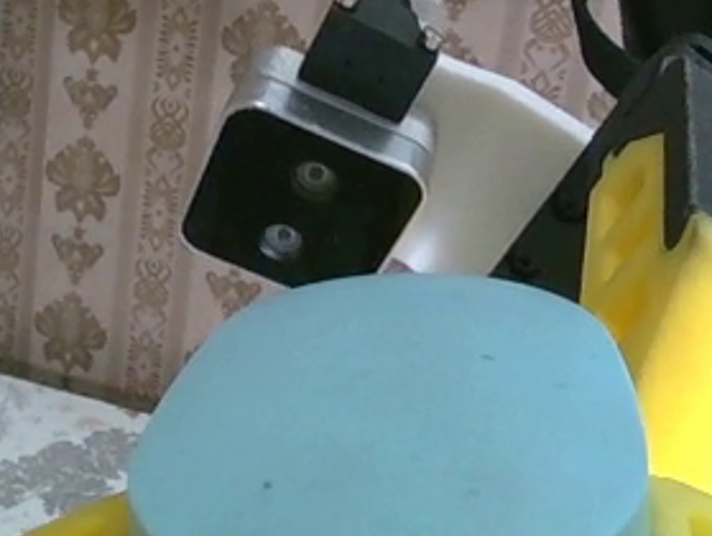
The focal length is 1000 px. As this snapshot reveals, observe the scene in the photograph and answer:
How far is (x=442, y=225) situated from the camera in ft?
0.674

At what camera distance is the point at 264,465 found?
71mm

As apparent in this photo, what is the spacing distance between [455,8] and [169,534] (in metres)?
0.679

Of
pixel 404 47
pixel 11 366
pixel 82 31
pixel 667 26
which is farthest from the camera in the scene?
pixel 11 366

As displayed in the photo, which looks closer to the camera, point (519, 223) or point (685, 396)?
point (685, 396)

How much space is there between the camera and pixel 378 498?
67 millimetres

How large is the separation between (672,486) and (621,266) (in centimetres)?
4.3

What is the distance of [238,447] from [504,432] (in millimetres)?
19

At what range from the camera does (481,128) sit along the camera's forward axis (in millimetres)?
196

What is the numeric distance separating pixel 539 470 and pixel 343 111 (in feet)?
0.418

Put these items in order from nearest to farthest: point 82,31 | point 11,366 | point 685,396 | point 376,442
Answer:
point 376,442 < point 685,396 < point 82,31 < point 11,366

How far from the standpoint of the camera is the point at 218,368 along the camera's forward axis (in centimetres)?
8.5

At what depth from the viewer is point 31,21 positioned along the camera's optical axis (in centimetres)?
79.5

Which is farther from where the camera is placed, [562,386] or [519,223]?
[519,223]

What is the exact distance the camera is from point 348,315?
0.300 ft

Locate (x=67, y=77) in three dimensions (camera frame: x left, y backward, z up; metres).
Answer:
(0.234, -0.801, 0.154)

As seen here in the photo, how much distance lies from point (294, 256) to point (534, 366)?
12.4 cm

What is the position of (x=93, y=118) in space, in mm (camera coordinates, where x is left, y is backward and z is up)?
(213, -805, 122)

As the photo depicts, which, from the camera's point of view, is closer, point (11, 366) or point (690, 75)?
point (690, 75)

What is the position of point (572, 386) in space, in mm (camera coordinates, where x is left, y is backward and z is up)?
(-17, -79, -9)

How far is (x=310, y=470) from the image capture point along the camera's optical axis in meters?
0.070

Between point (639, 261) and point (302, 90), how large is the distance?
87mm

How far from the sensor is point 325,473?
0.070 metres
